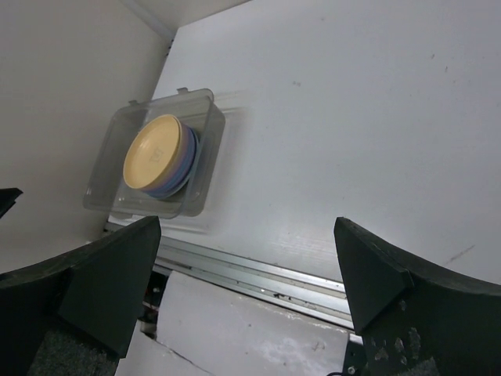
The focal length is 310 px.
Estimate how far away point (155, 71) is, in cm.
107.1
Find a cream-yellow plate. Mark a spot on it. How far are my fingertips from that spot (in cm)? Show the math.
Where the fingertips would meet: at (245, 225), depth ≈ 14.9 cm
Cream-yellow plate: at (152, 152), depth ≈ 77.8 cm
Forward = object depth − fingertip depth = 77.8 − 14.9 = 62.9 cm
Right of the fingertips ≈ -26.1 cm
Down from the fingertips ≈ -10.4 cm
Distance = √(forward² + right² + down²) = √(62.9² + (-26.1)² + (-10.4)²) = 68.9 cm
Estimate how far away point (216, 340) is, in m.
0.564
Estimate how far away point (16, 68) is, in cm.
76.4
